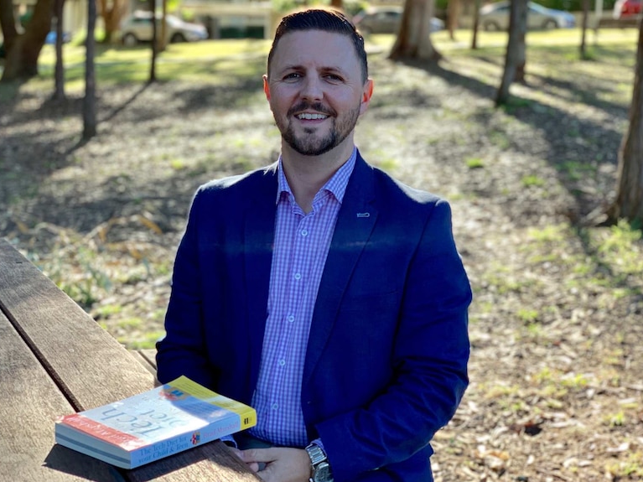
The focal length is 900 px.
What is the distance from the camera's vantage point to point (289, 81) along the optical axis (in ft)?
8.55

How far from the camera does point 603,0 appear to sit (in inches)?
1699

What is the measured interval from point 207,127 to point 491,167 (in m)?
5.53

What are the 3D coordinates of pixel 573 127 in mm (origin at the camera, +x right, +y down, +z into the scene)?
(3382, -1517, 12108)

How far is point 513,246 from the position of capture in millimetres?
7859

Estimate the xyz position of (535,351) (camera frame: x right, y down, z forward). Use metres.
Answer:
(1.36, 0.70, 5.75)

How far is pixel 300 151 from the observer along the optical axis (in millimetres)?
2607

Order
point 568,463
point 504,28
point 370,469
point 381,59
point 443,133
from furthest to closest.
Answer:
point 504,28, point 381,59, point 443,133, point 568,463, point 370,469

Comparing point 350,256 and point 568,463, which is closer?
point 350,256

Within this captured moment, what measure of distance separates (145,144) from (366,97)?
10977mm

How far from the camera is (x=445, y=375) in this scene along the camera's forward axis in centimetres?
250

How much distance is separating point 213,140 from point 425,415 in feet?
36.4

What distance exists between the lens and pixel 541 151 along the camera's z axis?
35.9ft

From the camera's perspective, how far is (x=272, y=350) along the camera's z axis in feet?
8.59

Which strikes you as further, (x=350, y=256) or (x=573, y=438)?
(x=573, y=438)

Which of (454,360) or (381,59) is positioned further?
(381,59)

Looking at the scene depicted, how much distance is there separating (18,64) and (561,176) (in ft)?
54.5

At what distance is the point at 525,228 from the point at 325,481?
6.26 m

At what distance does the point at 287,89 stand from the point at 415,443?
3.50 ft

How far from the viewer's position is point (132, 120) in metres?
15.6

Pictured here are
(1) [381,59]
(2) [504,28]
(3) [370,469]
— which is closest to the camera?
(3) [370,469]

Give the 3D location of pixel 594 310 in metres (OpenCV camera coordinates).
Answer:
(1.89, 0.48, 6.25)

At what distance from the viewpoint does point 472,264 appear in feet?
24.5
